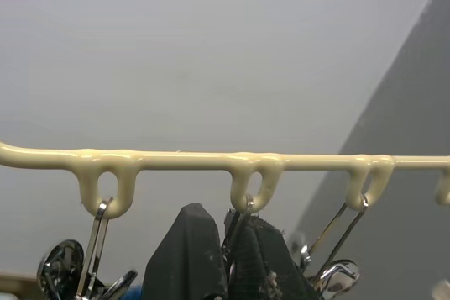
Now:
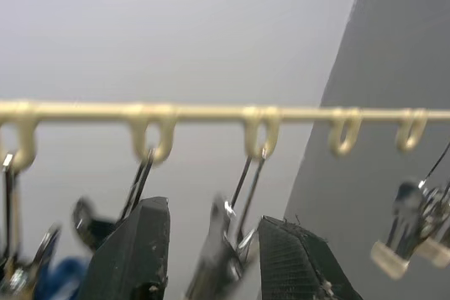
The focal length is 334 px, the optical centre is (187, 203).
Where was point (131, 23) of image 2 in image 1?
out of view
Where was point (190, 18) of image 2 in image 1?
out of view
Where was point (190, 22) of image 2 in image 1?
out of view
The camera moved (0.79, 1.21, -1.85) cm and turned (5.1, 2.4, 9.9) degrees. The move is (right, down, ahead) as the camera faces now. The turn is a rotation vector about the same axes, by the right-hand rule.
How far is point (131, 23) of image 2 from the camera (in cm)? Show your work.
Same point in image 1: out of view, so can't triangulate
Depth by eye: about 63.0 cm
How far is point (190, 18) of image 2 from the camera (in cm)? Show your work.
Same point in image 1: out of view, so can't triangulate
Depth by eye: about 66.0 cm
